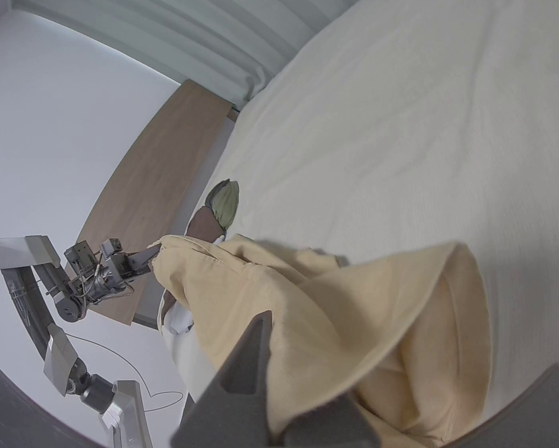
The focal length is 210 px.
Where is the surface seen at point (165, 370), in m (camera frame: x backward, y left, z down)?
(-0.819, 0.552, 0.736)

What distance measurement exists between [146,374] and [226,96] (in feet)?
5.578

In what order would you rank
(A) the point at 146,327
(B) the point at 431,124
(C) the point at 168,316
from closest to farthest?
(B) the point at 431,124 → (C) the point at 168,316 → (A) the point at 146,327

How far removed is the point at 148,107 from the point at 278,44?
895 millimetres

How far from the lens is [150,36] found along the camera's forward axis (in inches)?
32.72

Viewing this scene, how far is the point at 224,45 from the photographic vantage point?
0.935 metres

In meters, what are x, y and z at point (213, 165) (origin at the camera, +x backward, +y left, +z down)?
(-1.195, 0.404, -0.353)

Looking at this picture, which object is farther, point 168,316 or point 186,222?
point 186,222

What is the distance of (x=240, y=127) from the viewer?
1.049 meters

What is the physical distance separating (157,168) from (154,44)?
845 millimetres

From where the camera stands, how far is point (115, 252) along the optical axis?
340mm

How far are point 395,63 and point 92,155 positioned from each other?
4.479ft

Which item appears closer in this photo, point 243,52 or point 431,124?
point 431,124

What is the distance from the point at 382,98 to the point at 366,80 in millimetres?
89

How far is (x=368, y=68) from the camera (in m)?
0.314

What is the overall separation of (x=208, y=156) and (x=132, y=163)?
45.0cm

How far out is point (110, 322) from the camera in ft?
2.426

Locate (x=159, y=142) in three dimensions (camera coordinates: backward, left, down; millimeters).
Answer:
(-1005, 685, -451)

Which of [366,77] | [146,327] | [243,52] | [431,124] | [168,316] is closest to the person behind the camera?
[431,124]

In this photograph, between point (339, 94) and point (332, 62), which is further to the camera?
point (332, 62)

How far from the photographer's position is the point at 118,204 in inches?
33.49

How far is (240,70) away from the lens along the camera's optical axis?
1.062 m

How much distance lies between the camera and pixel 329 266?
0.196 metres
